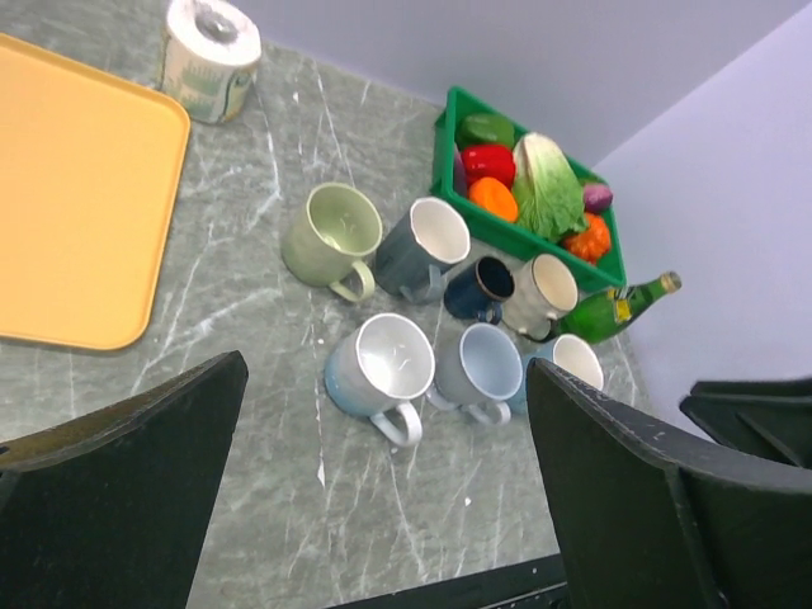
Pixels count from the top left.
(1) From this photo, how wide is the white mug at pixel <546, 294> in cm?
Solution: 11.3
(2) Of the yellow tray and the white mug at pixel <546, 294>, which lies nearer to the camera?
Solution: yellow tray
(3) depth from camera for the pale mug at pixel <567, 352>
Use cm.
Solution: 61.0
